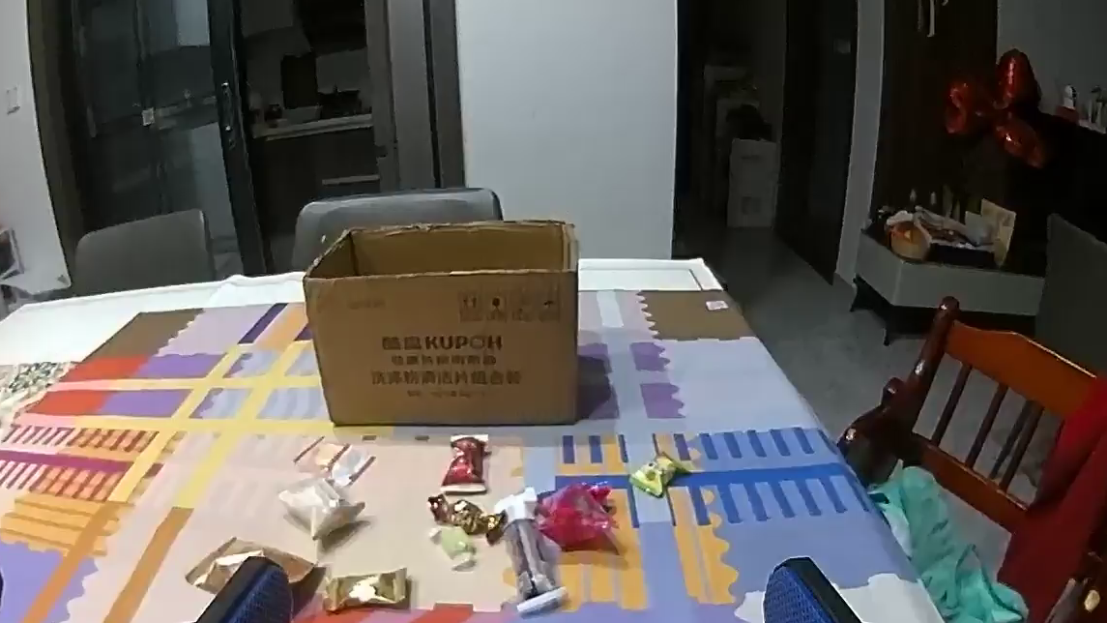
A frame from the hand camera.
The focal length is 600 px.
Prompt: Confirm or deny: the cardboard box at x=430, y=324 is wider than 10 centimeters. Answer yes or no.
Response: yes

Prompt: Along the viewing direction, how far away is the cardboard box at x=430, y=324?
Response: Approximately 48.3 centimeters.

